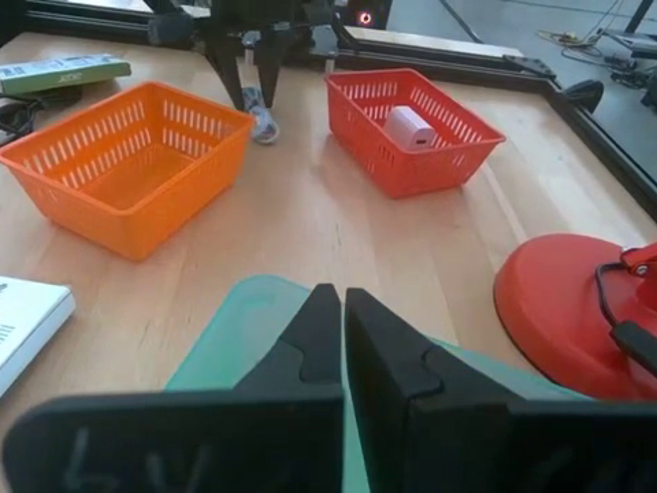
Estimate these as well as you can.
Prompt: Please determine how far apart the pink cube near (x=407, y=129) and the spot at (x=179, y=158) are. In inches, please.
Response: 8.3 in.

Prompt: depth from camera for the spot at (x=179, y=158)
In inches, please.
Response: 15.5 in.

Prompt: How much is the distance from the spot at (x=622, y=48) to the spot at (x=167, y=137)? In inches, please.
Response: 172.5 in.

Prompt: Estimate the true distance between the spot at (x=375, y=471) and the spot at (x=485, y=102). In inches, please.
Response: 24.1 in.

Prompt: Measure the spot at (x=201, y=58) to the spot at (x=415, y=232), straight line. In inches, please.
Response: 15.4 in.

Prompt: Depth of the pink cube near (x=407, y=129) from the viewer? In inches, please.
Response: 16.7 in.

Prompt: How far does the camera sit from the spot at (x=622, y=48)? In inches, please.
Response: 144.2 in.

